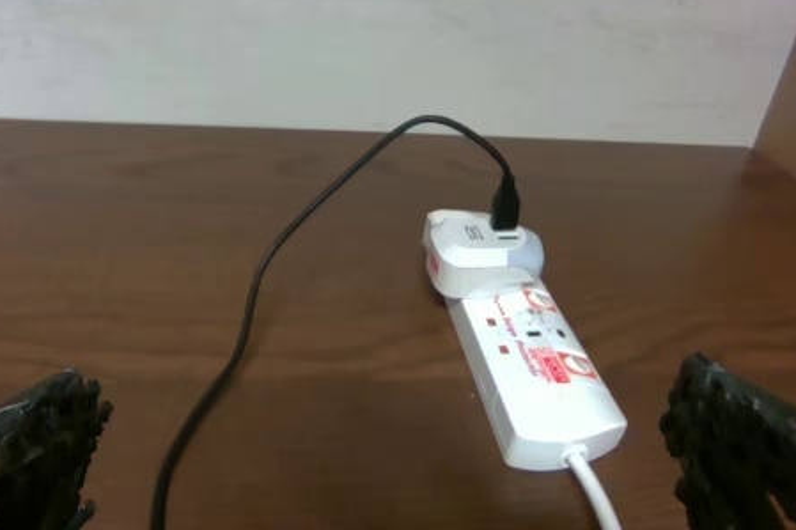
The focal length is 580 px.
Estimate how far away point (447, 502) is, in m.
0.265
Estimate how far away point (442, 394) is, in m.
0.321
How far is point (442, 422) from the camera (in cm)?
30.4
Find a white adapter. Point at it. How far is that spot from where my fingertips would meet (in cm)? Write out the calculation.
Where the fingertips would meet: at (365, 419), depth ≈ 9.5 cm
White adapter: at (555, 415), depth ≈ 28.2 cm
Ahead = object depth − fingertip depth = 28.2 − 9.5 = 18.7 cm
Right of the fingertips ≈ 9.3 cm
Down from the fingertips ≈ 6.7 cm
Total distance = √(ahead² + right² + down²) = √(18.7² + 9.3² + 6.7²) = 21.9 cm
